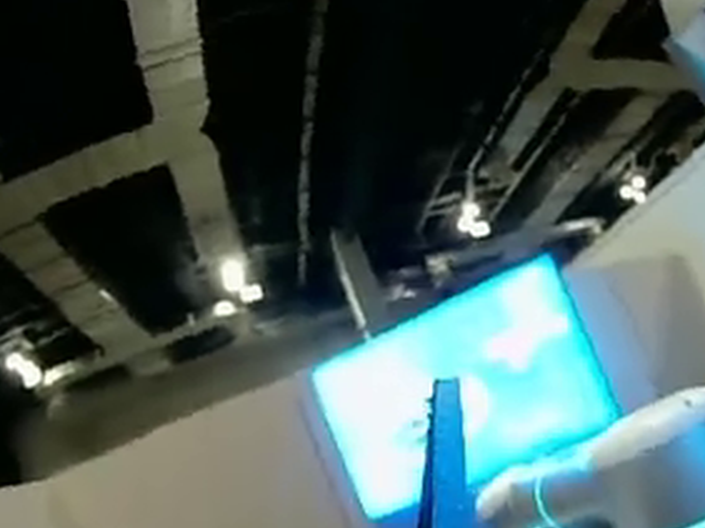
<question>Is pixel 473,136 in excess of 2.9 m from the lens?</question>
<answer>yes</answer>
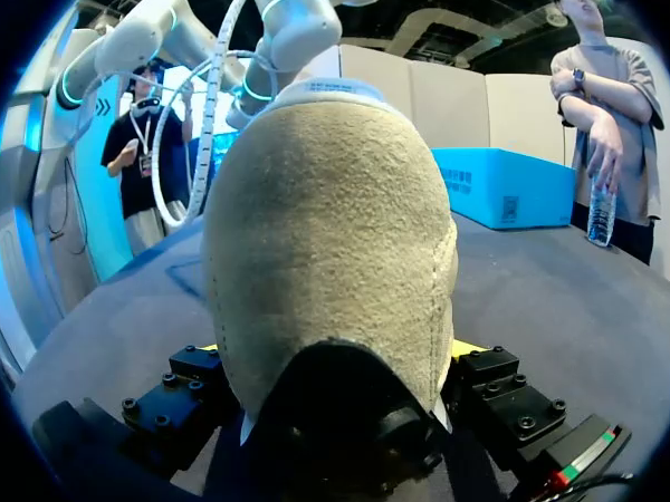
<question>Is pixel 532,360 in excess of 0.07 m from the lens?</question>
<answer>yes</answer>
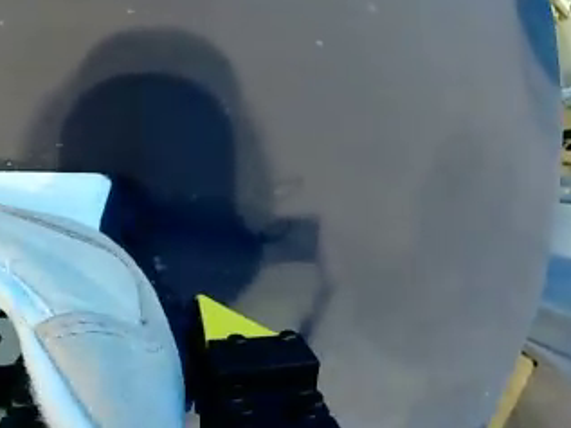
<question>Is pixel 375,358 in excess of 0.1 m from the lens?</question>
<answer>yes</answer>
